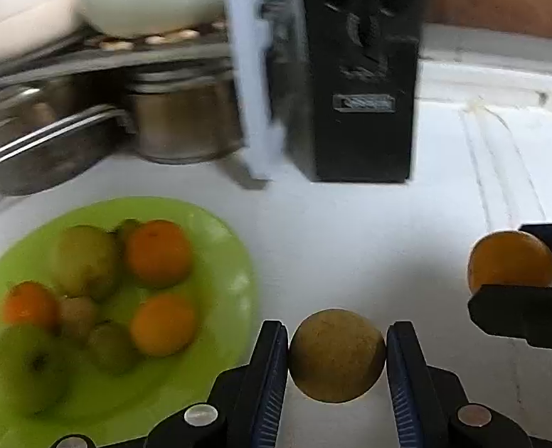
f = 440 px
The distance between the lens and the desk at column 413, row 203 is 33 cm.
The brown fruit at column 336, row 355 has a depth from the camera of 11 cm.
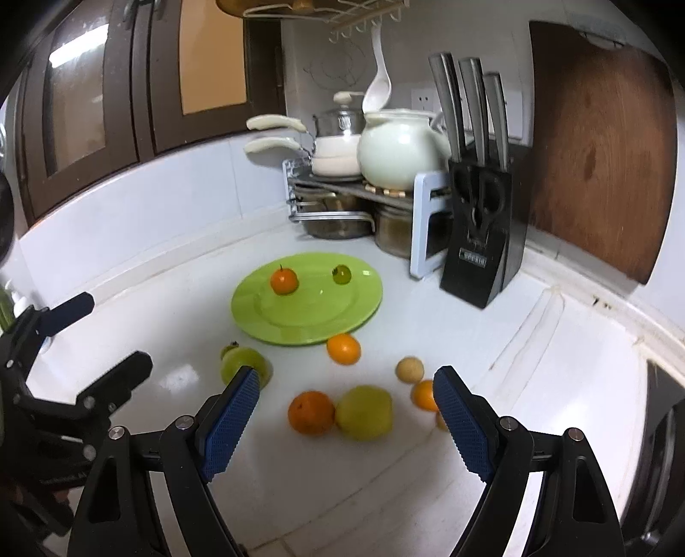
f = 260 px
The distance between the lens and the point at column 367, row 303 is 35 cm.
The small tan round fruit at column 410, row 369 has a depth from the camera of 25 cm.
